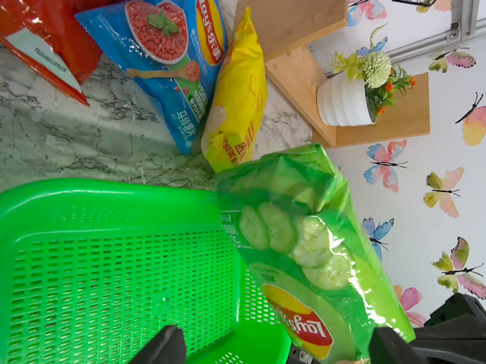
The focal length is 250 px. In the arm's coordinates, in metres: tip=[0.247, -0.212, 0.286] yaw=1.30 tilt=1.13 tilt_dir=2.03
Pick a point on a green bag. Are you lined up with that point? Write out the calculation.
Green bag: pixel (289, 219)
Spot straight below the gripper: (39, 282)
Offset right in the picture: about 0.049 m
Offset up in the picture: about 0.047 m
Picture right, in the arm's axes = (cos(yaw), sin(yaw)) = (cos(1.30), sin(1.30)) = (0.267, 0.964)
Picture up, in the arm's axes = (-sin(yaw), cos(yaw)) = (-0.964, 0.267)
Move = offset right * picture right + offset up * picture up = 0.049 * (0.267, 0.964) + 0.047 * (-0.964, 0.267) = (-0.032, 0.060) m
New position = tip + move = (0.247, -0.212) + (-0.032, 0.060) = (0.215, -0.152) m
Length of the move = sqrt((-0.032)^2 + 0.060^2) = 0.068 m
Lined up (within 0.02 m)? 0.068 >= 0.02, so no
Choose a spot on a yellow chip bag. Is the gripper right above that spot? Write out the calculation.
Yellow chip bag: pixel (241, 91)
Spot straight below the gripper: (39, 282)
Offset right in the picture: about 0.148 m
Offset up in the picture: about 0.221 m
Picture right, in the arm's axes = (cos(yaw), sin(yaw)) = (cos(1.30), sin(1.30)) = (0.267, 0.964)
Picture up, in the arm's axes = (-sin(yaw), cos(yaw)) = (-0.964, 0.267)
Move = offset right * picture right + offset up * picture up = 0.148 * (0.267, 0.964) + 0.221 * (-0.964, 0.267) = (-0.174, 0.202) m
New position = tip + move = (0.247, -0.212) + (-0.174, 0.202) = (0.073, -0.010) m
Length of the move = sqrt((-0.174)^2 + 0.202^2) = 0.267 m
Lined up (within 0.02 m)? 0.267 >= 0.02, so no
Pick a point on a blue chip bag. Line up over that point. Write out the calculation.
Blue chip bag: pixel (159, 33)
Spot straight below the gripper: (39, 282)
Offset right in the picture: about 0.039 m
Offset up in the picture: about 0.231 m
Picture right, in the arm's axes = (cos(yaw), sin(yaw)) = (cos(1.30), sin(1.30)) = (0.267, 0.964)
Picture up, in the arm's axes = (-sin(yaw), cos(yaw)) = (-0.964, 0.267)
Move = offset right * picture right + offset up * picture up = 0.039 * (0.267, 0.964) + 0.231 * (-0.964, 0.267) = (-0.212, 0.099) m
New position = tip + move = (0.247, -0.212) + (-0.212, 0.099) = (0.035, -0.113) m
Length of the move = sqrt((-0.212)^2 + 0.099^2) = 0.234 m
Already lined up (within 0.02 m)? 0.234 >= 0.02, so no
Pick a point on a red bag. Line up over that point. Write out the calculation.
Red bag: pixel (23, 1)
Spot straight below the gripper: (39, 282)
Offset right in the picture: about -0.052 m
Offset up in the picture: about 0.199 m
Picture right, in the arm's axes = (cos(yaw), sin(yaw)) = (cos(1.30), sin(1.30)) = (0.267, 0.964)
Picture up, in the arm's axes = (-sin(yaw), cos(yaw)) = (-0.964, 0.267)
Move = offset right * picture right + offset up * picture up = -0.052 * (0.267, 0.964) + 0.199 * (-0.964, 0.267) = (-0.206, 0.003) m
New position = tip + move = (0.247, -0.212) + (-0.206, 0.003) = (0.041, -0.209) m
Length of the move = sqrt((-0.206)^2 + 0.003^2) = 0.206 m
Already lined up (within 0.02 m)? 0.206 >= 0.02, so no
